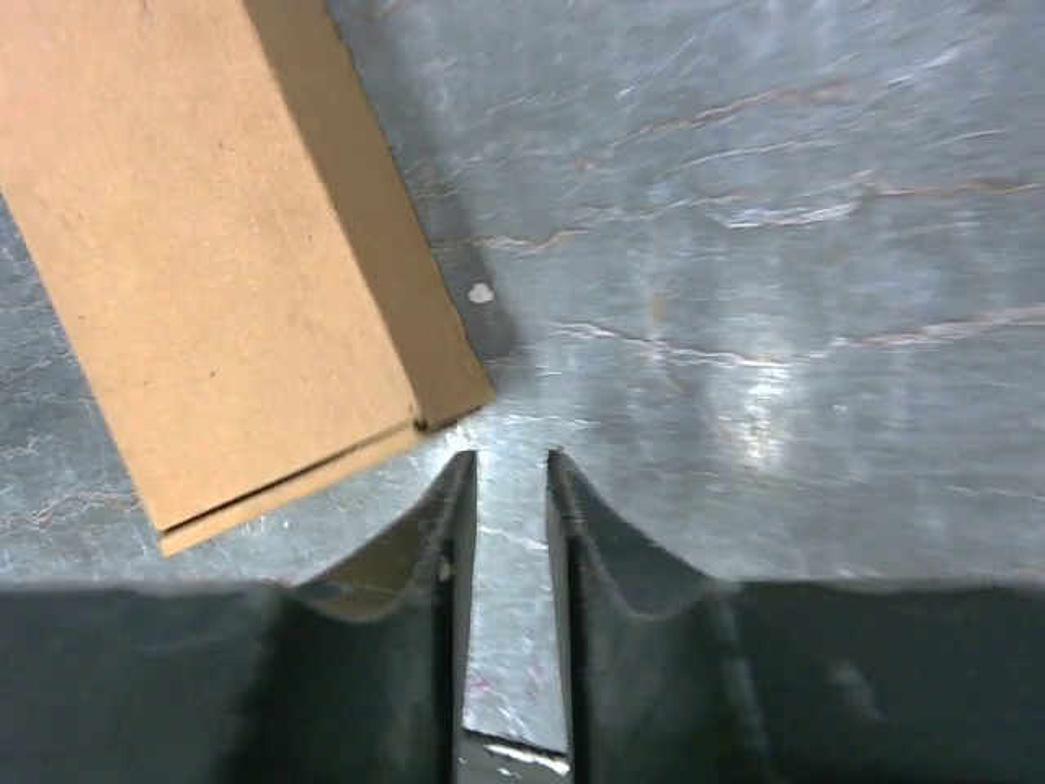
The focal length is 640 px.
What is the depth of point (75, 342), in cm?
17.7
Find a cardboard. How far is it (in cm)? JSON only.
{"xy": [208, 200], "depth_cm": 16.2}
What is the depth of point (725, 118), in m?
0.176
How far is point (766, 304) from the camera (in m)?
0.179
